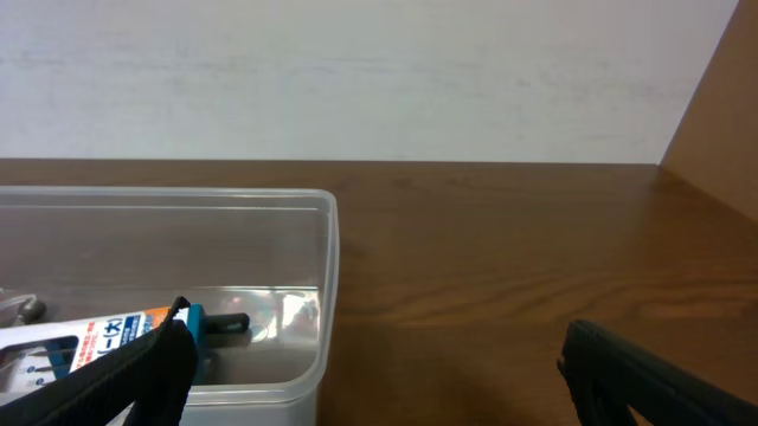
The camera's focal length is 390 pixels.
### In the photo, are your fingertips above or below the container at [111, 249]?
Below.

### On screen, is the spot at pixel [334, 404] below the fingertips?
Yes.

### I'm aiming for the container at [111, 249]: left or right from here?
Left.

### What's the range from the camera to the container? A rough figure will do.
About 33cm.

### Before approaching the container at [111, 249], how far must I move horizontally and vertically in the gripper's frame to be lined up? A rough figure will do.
Left: 23cm, then down: 9cm.

